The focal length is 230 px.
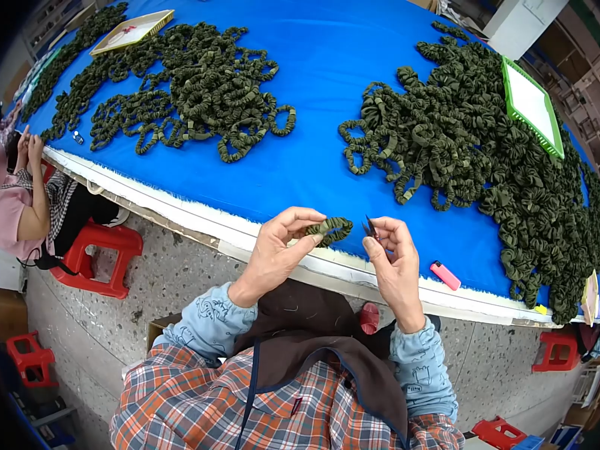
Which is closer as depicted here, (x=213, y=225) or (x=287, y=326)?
(x=213, y=225)

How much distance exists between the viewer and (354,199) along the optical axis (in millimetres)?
408

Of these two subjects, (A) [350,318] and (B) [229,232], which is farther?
(A) [350,318]

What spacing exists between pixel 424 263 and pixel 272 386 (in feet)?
1.09

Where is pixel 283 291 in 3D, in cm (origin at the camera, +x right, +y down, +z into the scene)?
(-4.1, 15.9, 53.4)

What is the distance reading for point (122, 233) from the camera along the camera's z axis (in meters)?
0.98

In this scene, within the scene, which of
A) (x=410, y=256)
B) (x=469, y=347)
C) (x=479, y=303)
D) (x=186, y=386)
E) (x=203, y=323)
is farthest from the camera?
(x=469, y=347)

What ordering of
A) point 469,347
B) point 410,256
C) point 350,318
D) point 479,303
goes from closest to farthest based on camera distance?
point 410,256
point 479,303
point 350,318
point 469,347

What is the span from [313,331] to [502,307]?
47.0 centimetres

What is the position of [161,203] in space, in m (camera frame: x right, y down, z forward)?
(-0.263, -0.038, 0.379)

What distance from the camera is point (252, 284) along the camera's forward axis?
0.904 feet

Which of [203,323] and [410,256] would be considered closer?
[410,256]

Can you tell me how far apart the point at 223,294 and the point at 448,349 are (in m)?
1.48

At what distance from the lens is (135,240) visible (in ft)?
3.53

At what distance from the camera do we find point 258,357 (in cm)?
24.6

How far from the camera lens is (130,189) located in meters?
0.38

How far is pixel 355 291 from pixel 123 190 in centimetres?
50.5

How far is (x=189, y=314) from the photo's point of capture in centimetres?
30.6

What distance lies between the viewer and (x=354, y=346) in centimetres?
28.1

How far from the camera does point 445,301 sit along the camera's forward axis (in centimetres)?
36.2

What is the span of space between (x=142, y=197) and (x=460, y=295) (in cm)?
66.6

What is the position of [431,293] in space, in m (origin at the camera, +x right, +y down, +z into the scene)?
(0.243, 0.131, 0.368)

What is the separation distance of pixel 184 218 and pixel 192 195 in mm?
44
